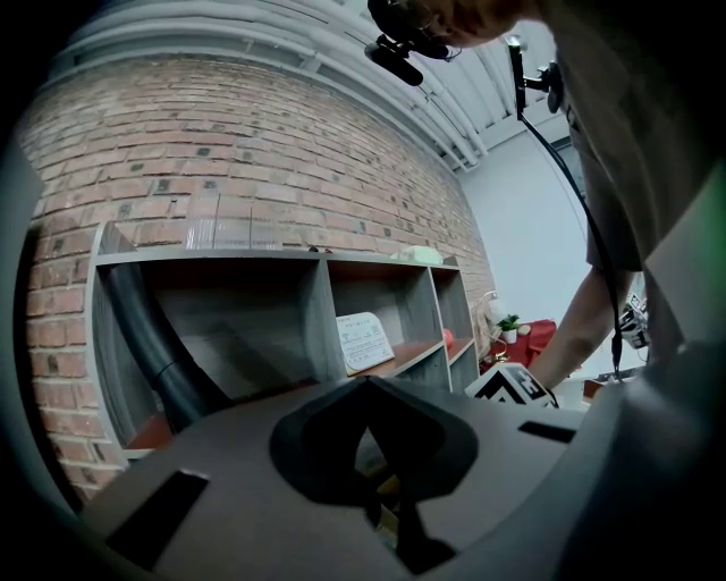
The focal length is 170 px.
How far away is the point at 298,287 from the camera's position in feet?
1.06

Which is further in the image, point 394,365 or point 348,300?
point 348,300

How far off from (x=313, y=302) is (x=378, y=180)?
2.041 feet

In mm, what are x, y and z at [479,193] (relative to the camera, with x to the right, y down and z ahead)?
(1340, -1132, 1604)

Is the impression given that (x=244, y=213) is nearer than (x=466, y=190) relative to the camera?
Yes

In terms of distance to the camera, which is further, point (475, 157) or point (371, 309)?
point (475, 157)

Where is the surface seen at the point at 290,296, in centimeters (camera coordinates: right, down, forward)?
(-14.9, 1.2, 33.3)

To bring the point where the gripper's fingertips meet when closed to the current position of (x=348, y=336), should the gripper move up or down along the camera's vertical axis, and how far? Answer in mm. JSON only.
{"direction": "down", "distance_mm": 38}

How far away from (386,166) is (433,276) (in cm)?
58.3

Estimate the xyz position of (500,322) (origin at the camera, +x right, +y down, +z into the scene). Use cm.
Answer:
(98.3, 23.1, 102.4)

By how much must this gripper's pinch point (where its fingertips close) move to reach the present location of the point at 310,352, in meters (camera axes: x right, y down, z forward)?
(-0.109, 0.063, 0.194)

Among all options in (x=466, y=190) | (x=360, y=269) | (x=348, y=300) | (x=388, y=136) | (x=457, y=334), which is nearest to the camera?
(x=360, y=269)

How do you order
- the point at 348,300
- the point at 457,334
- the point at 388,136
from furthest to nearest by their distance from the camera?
1. the point at 388,136
2. the point at 457,334
3. the point at 348,300

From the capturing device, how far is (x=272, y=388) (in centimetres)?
27.1

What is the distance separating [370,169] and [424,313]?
2.018 feet

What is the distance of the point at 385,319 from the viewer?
0.48 metres

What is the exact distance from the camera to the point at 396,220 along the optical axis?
2.128 ft

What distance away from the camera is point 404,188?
0.76 m

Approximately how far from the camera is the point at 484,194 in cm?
156.1

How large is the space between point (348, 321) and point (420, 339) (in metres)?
0.24

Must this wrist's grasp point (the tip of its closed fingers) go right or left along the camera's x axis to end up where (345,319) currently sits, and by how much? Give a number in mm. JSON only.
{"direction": "left", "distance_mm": 46}

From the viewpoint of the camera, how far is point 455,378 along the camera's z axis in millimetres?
618

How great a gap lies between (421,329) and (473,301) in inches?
30.97

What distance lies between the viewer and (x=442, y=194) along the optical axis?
113.1 centimetres

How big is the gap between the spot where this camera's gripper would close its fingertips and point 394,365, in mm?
228

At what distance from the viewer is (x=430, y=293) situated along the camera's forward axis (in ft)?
1.44

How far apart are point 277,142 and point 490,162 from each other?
2.31 metres
